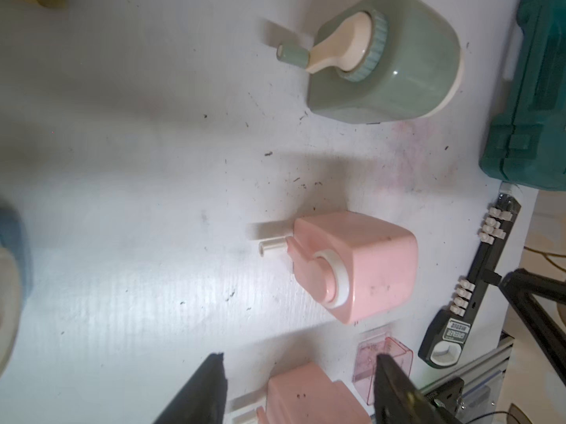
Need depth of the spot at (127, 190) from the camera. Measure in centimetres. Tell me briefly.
The camera sees the spot at (127, 190) at a depth of 16.2 cm.

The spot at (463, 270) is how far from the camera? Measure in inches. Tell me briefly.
The spot at (463, 270) sits 14.3 in from the camera.

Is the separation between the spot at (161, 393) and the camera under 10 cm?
Nope

